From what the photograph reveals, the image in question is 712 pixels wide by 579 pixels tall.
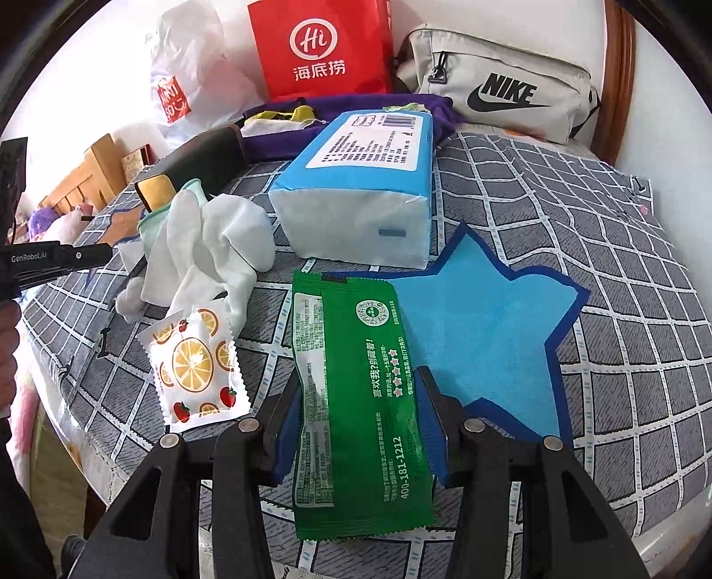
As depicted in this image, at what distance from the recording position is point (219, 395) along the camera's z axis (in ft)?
0.388

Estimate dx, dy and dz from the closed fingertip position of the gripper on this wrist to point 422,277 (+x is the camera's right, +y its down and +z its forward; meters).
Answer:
(0.034, -0.051, 0.026)

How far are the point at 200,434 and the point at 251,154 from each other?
30.7 centimetres

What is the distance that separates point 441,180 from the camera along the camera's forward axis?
8.84 inches

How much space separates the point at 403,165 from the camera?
0.441 ft

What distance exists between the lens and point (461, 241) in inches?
6.88

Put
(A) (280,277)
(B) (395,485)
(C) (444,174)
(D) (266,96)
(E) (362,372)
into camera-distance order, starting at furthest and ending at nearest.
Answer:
(D) (266,96) → (C) (444,174) → (A) (280,277) → (E) (362,372) → (B) (395,485)

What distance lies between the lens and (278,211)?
5.79 inches

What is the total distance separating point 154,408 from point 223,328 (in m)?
0.071

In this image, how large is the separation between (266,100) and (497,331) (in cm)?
57.3

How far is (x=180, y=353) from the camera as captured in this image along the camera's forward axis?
122 mm

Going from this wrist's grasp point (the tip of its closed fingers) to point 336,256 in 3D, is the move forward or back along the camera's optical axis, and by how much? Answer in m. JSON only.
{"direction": "forward", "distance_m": 0.039}

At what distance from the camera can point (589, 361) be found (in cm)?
10.8

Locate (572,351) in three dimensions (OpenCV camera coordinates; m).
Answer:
(0.112, 0.026, 0.113)

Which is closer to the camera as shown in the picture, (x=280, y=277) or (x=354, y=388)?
(x=354, y=388)

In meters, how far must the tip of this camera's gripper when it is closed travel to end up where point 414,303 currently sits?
0.048

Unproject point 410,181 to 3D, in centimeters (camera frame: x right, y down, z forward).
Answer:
(2.5, -6.1, 12.6)

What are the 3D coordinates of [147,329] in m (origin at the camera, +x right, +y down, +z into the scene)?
(-0.125, 0.015, 0.123)

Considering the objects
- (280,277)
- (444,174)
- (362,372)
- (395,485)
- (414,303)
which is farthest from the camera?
(444,174)

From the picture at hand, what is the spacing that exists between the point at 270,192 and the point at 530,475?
0.171 metres

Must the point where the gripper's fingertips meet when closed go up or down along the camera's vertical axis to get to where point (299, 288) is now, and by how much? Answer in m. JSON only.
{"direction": "up", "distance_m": 0.044}

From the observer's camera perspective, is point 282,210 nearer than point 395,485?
No

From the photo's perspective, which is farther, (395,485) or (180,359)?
(180,359)

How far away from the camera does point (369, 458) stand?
0.091 metres

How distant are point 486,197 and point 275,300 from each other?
18.7 cm

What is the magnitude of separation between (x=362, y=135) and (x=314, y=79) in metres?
0.340

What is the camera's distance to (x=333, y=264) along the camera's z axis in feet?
0.559
